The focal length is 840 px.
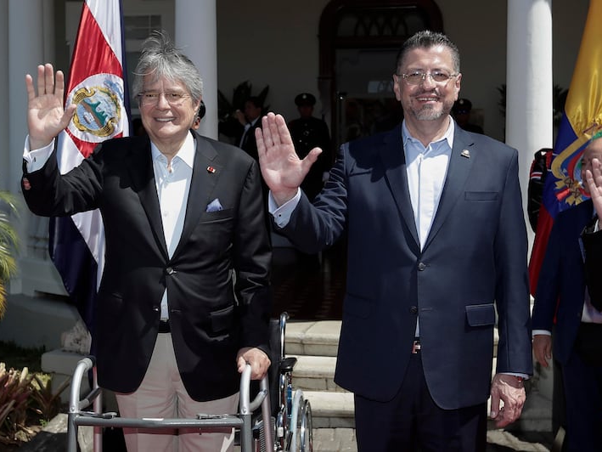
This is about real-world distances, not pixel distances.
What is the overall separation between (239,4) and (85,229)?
7645 mm

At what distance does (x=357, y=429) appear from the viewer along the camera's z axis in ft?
10.3

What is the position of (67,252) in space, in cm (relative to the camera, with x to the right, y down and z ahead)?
(-148, 17, 533)

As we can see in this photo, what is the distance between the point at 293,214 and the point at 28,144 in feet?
3.26

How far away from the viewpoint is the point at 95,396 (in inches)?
119

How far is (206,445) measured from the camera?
128 inches

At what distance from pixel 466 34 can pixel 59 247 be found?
790 cm

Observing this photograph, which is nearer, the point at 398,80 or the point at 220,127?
the point at 398,80

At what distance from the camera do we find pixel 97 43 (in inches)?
218

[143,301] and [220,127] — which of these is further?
[220,127]

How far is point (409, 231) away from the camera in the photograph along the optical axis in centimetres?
301

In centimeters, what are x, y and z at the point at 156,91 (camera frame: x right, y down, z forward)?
(-53, -49, 307)

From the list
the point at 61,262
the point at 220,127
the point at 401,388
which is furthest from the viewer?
the point at 220,127

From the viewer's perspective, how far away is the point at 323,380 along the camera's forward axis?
5.98 meters

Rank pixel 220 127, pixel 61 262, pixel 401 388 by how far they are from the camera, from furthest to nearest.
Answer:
pixel 220 127
pixel 61 262
pixel 401 388

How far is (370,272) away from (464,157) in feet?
1.79

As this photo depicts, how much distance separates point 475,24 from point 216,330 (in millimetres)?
9443

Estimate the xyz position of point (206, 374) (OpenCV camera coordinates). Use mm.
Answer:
(-357, 562, 3175)

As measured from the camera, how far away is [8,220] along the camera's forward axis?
7417 millimetres

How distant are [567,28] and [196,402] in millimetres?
9637

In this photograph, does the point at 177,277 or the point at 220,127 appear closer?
the point at 177,277

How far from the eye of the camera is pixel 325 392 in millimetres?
5975

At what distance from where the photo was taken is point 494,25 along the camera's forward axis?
11594mm
